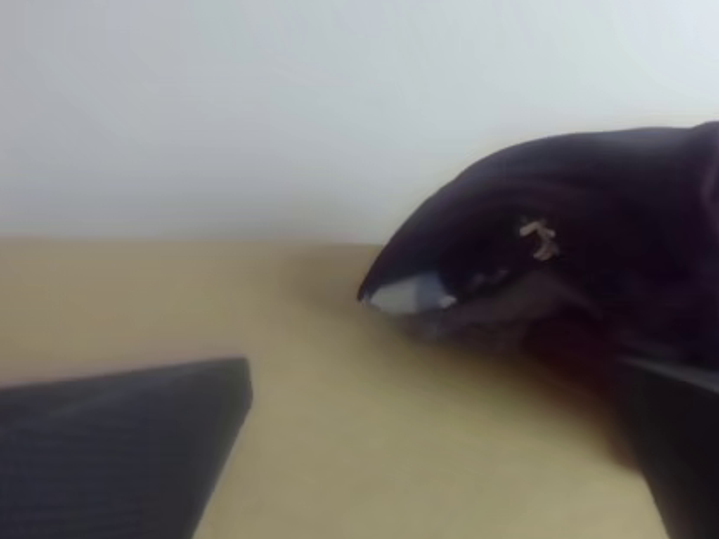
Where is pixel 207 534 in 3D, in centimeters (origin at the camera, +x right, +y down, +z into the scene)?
(-7.1, 12.0, 24.5)

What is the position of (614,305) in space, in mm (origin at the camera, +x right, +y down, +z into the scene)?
(130, 20, 287)

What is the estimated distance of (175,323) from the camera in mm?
424

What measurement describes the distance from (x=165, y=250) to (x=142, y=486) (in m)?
0.503

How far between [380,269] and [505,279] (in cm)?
9.3

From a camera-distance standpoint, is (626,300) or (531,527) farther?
(626,300)

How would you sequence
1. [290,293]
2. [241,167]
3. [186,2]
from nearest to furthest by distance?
1. [290,293]
2. [186,2]
3. [241,167]

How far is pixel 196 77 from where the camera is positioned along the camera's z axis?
0.622 meters

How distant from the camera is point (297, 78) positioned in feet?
2.041

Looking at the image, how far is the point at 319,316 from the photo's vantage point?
0.437m

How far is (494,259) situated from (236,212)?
16.48 inches

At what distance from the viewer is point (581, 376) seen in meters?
0.345

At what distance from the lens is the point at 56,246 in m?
0.557

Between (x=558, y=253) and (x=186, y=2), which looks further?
(x=186, y=2)

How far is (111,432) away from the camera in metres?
0.069

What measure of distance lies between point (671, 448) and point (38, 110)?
2.436 feet

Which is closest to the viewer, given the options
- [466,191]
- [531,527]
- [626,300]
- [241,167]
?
[531,527]

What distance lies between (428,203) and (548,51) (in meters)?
0.323

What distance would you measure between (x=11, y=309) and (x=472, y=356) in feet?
1.207

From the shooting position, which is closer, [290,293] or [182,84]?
[290,293]

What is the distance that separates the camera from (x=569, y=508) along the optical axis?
25.3 centimetres

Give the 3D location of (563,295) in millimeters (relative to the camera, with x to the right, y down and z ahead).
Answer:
(117, 16, 329)

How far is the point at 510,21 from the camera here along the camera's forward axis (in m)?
0.591
